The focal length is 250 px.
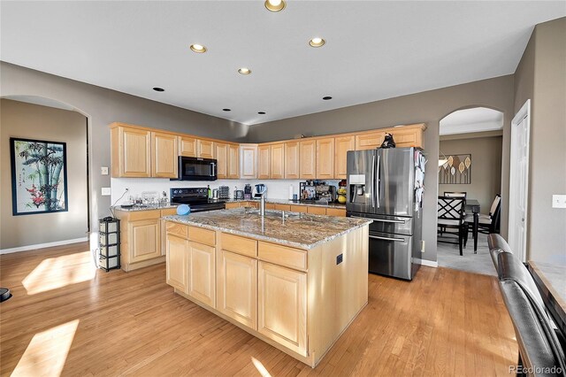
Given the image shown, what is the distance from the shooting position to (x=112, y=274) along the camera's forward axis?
358 cm

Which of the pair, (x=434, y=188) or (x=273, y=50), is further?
(x=434, y=188)

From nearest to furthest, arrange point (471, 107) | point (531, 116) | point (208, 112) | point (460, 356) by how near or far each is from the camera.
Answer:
1. point (460, 356)
2. point (531, 116)
3. point (471, 107)
4. point (208, 112)

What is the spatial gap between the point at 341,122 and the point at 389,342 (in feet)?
12.5

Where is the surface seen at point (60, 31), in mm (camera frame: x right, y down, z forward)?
(-2124, -1499, 2410)

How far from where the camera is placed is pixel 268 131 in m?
6.12

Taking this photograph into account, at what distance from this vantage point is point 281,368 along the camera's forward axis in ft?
5.85

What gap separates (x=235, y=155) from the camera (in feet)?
18.4

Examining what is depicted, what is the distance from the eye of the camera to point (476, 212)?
4863 mm

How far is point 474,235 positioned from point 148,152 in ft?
20.4

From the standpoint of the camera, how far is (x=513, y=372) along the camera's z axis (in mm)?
1743

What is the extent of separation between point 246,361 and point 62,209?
5.22 metres

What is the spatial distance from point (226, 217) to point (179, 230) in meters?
0.53

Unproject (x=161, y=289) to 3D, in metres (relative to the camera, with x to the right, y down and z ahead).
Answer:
(-1.48, 1.24, 3.08)

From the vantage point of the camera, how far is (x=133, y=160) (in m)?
3.98

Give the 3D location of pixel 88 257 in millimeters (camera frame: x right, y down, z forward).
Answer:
(-3223, 1153, 4191)

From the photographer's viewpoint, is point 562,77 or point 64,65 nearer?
point 562,77

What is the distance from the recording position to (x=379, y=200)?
11.7ft

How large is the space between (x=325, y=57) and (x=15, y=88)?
12.7 ft

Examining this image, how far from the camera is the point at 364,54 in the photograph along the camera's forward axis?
2.80m

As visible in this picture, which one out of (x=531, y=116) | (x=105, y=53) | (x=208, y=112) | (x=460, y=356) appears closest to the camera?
(x=460, y=356)

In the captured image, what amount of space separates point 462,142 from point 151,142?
8.28 m
